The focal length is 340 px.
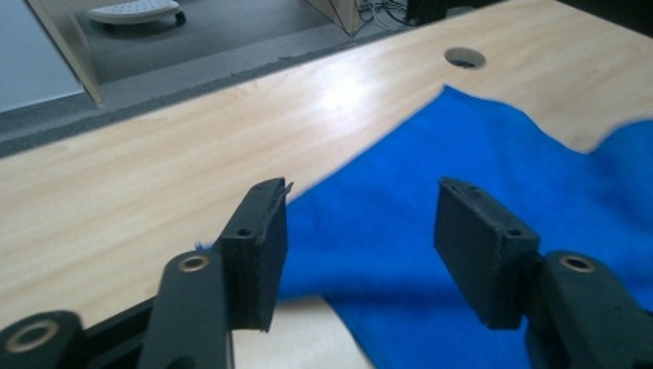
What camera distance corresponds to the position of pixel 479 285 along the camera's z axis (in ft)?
0.253

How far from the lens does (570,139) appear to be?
12.15 inches

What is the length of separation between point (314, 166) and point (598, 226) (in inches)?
8.61

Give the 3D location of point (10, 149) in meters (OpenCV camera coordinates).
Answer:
(-1.025, -0.112, 1.074)

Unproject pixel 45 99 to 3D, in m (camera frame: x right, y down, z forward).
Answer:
(-0.973, -0.296, 1.145)

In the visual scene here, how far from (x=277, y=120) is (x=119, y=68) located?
141.9 centimetres

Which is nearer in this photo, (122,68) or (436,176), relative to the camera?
(436,176)

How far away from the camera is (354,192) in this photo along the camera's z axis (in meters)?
0.263

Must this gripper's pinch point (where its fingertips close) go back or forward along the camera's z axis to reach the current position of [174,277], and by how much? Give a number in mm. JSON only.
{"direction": "back", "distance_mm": 51}

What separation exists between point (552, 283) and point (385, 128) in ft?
0.865

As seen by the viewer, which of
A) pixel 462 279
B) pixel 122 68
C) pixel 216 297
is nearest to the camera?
pixel 216 297

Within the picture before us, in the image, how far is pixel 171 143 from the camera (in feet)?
0.973

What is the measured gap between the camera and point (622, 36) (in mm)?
438

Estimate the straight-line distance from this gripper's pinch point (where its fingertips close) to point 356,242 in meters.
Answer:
0.126

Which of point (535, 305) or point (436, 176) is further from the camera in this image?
point (436, 176)

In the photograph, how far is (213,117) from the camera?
1.049ft

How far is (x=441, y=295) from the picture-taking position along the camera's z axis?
20.7cm

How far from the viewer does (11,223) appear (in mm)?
241

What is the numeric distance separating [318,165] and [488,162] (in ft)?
0.479

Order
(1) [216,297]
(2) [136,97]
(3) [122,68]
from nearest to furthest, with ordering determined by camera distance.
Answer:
1. (1) [216,297]
2. (2) [136,97]
3. (3) [122,68]

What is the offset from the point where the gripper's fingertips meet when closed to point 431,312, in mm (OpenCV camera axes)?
(54, 71, 89)

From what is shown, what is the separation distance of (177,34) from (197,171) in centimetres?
159.0

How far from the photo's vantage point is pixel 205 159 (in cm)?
28.5

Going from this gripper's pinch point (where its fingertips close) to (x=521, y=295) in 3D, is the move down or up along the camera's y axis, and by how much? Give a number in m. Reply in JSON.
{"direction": "down", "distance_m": 0.017}

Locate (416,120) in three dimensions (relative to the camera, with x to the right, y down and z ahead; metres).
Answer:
(0.086, -0.061, 0.320)

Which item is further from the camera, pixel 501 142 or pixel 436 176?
pixel 501 142

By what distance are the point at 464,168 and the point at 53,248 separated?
0.314 m
